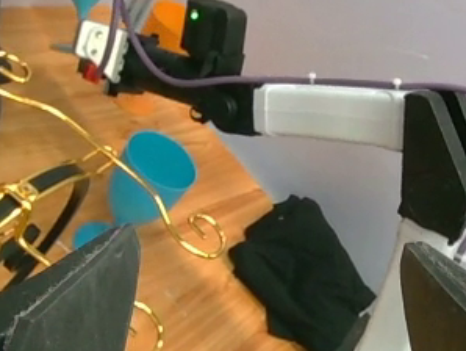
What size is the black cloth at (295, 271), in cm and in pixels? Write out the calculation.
Real size ≈ 21.3 cm
Opposite edges: (263, 218), (340, 344)
Size in the image = sqrt((340 - 263)^2 + (344 - 218)^2) = 148 px
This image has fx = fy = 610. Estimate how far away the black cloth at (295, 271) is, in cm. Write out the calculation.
Distance = focal length * real size / size in the image = 610 * 21.3 / 148 = 87.8 cm
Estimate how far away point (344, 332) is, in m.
0.851
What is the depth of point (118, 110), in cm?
93.4
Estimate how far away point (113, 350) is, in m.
0.129
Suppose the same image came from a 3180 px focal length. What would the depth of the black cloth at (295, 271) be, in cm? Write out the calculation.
Distance = focal length * real size / size in the image = 3180 * 21.3 / 148 = 457.7 cm
